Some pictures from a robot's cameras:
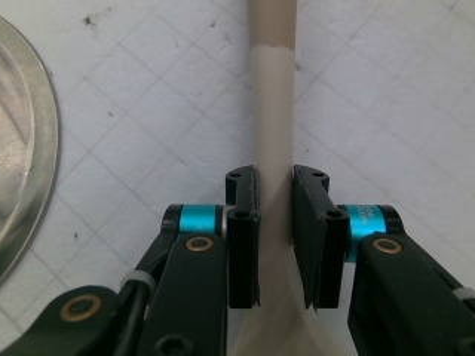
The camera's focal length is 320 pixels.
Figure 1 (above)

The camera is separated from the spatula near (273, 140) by 9 centimeters.
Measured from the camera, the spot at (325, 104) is 12 centimeters away.
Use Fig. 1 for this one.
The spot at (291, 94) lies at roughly 10 centimeters from the camera.
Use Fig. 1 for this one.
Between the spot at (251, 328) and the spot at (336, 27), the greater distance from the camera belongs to the spot at (336, 27).
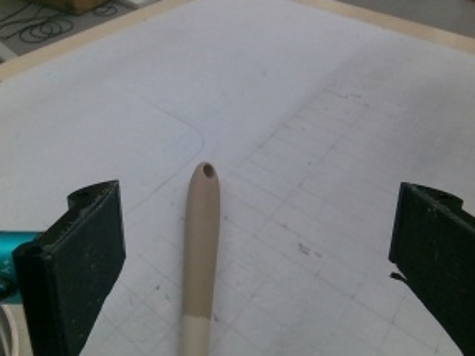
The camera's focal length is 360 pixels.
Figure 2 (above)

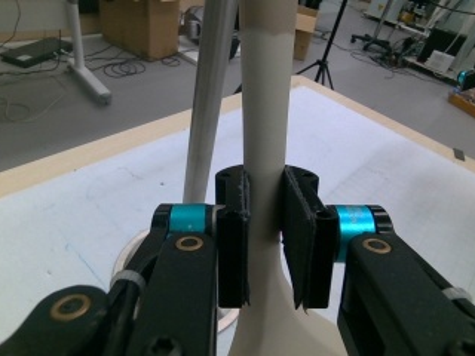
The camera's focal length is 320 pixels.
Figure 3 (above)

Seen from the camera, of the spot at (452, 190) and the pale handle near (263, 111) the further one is the spot at (452, 190).
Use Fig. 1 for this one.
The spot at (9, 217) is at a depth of 12 centimeters.
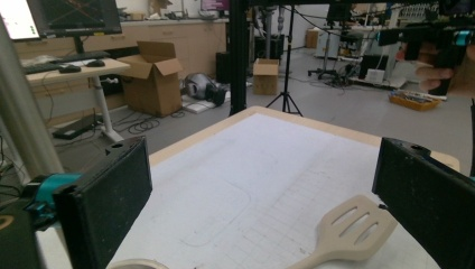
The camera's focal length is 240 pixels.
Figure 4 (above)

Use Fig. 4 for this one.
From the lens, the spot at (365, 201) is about 36 centimeters away.
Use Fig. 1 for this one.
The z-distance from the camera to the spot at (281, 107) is 10 centimeters.
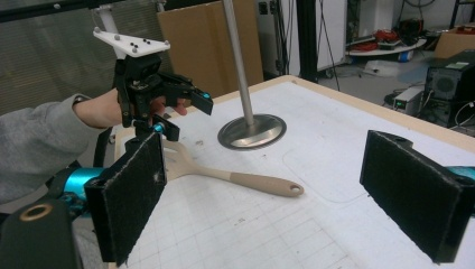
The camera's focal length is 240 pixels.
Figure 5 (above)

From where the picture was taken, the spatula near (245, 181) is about 37 centimeters away.
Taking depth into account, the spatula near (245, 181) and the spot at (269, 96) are 35 centimeters apart.
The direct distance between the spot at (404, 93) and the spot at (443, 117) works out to 27 centimeters.
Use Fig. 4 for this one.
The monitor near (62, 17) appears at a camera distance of 151 centimeters.
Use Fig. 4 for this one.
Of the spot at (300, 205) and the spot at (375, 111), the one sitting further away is the spot at (375, 111).
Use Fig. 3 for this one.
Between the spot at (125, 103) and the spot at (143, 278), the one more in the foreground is the spot at (143, 278).
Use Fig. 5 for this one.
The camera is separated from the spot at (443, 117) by 146 centimeters.
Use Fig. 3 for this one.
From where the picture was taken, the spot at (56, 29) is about 175 centimeters away.
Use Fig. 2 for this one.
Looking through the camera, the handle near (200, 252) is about 22 centimeters away.
